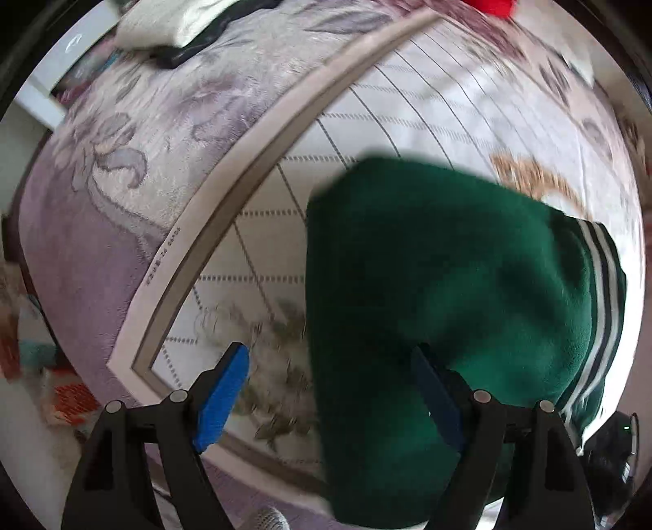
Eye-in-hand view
Distance of the point at 205,141 from the lens? Roughly is fine.
9 in
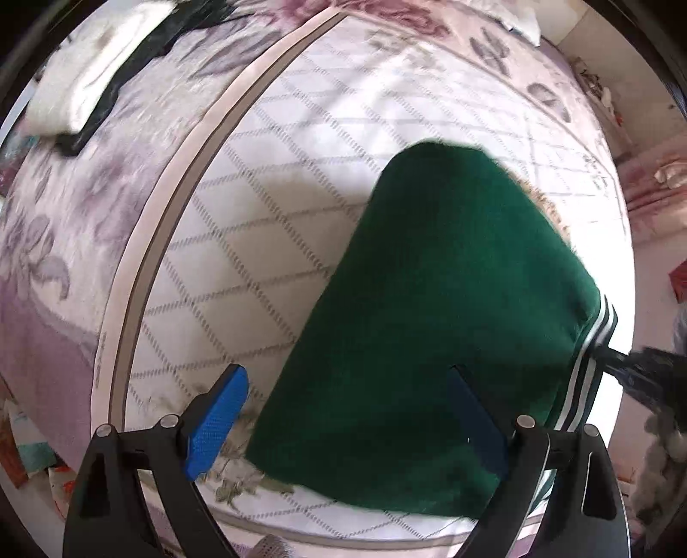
Distance of the point at 282,274 from the lens? Roughly is fine.
9 in
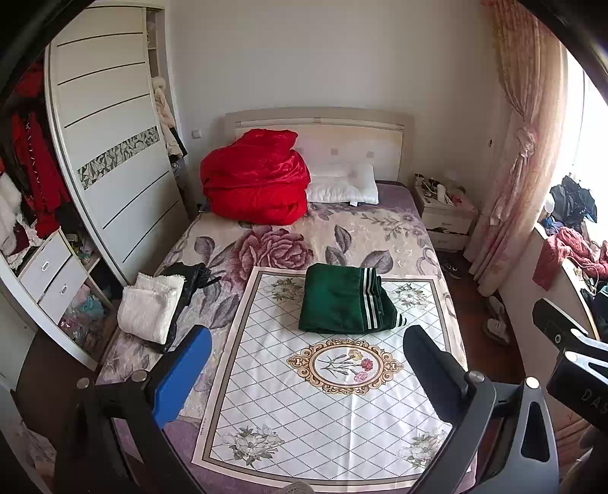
Distance of the point at 342,141 from the lens? Roughly is fine.
66 in
